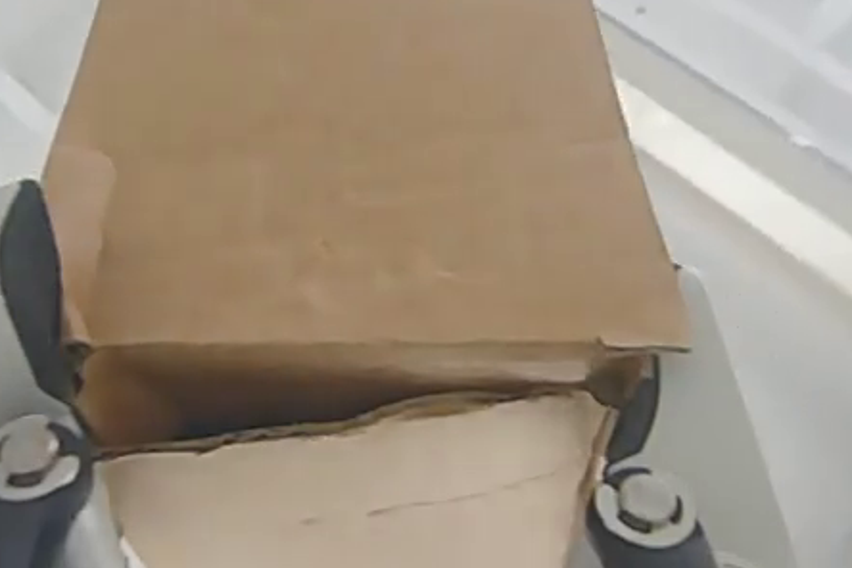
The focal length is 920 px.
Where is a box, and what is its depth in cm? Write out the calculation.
Pixel: (375, 283)
Endpoints: (66, 301), (672, 267)
Size in pixels = √((672 - 66)² + (301 - 267)²) = 607 px
Actual size ≈ 7.3 cm
Depth = focal length × actual size / size in pixels = 920 × 7.3 / 607 = 11.1 cm
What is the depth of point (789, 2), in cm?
517.3
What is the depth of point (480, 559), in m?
0.132
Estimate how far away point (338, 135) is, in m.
0.125
